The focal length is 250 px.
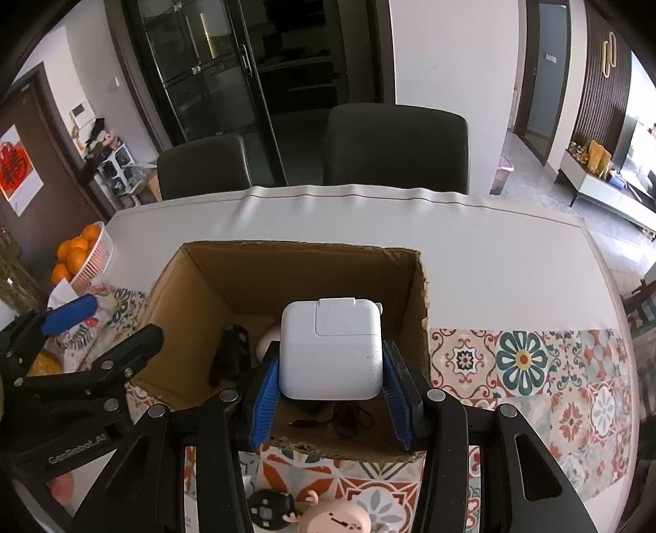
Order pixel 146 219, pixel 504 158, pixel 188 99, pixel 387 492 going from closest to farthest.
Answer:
pixel 387 492, pixel 146 219, pixel 188 99, pixel 504 158

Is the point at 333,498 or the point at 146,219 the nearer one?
the point at 333,498

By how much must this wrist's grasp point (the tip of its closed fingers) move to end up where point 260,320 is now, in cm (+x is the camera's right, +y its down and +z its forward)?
(-9.6, 1.4, 19.5)

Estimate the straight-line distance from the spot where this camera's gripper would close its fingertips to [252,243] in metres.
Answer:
0.13

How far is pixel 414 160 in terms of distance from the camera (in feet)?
1.82

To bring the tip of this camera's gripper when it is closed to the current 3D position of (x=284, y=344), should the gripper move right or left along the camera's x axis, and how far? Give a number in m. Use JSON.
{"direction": "left", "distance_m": 0.021}

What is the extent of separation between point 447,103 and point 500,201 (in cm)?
85.1

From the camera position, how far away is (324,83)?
232.3 cm

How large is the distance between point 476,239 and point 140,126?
78.69 inches

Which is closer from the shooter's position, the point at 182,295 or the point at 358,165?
the point at 182,295

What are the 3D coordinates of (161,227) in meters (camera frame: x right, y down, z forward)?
(-0.429, -0.139, 0.524)

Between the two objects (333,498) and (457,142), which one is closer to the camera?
(333,498)

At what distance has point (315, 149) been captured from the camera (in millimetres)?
2049

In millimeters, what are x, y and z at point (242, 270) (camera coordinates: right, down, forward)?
(-88, -12, 240)

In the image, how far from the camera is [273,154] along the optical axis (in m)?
1.43

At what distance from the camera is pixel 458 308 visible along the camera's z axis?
314 mm

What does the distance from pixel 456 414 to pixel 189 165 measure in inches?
30.16

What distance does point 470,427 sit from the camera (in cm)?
6.3

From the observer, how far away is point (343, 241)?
1.341 feet

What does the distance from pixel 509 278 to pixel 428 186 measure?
35.0 centimetres

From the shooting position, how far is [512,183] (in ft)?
5.26

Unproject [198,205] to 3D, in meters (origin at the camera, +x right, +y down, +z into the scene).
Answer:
(-0.331, -0.191, 0.544)

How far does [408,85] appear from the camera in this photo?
860 millimetres

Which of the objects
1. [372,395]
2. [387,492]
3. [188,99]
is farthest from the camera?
[188,99]

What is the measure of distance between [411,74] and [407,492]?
1346mm

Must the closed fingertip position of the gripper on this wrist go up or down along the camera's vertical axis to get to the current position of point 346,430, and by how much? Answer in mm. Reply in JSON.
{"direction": "down", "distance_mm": 118}

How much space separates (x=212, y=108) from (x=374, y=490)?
71.68 inches
